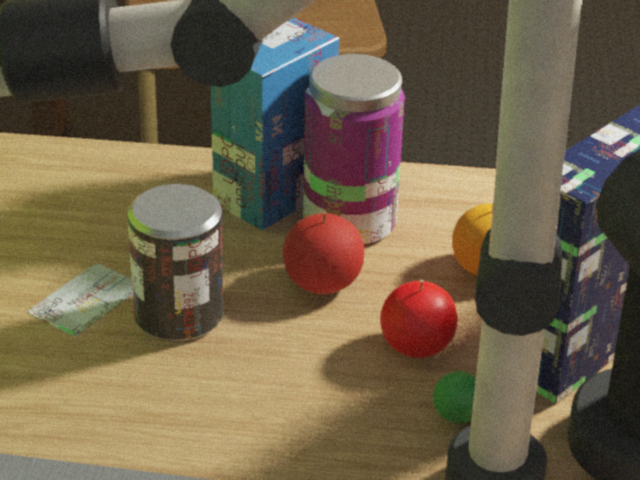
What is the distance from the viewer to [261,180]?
1362mm

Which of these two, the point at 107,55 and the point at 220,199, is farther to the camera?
the point at 220,199

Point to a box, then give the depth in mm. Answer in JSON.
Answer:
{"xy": [266, 126], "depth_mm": 1333}

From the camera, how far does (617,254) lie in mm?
1176

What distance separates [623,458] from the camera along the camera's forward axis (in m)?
1.115

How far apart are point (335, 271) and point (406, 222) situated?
5.85 inches

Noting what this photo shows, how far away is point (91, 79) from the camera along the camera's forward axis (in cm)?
99.1

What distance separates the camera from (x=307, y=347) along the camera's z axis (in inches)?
49.68

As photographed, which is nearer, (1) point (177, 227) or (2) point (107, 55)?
(2) point (107, 55)

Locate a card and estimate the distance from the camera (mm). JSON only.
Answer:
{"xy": [84, 299], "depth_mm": 1305}

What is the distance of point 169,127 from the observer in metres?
3.263

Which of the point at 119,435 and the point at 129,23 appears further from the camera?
the point at 119,435

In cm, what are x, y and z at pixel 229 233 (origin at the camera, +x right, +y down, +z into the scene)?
(-8.1, -0.6, 138.9)

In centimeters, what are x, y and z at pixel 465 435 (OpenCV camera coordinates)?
(10.6, 14.2, 113.0)

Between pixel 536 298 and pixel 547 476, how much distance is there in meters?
0.206

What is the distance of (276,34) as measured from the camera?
136.0 centimetres

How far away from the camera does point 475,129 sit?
129.29 inches

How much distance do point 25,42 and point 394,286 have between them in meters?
0.461

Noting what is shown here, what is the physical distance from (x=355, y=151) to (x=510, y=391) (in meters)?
0.328
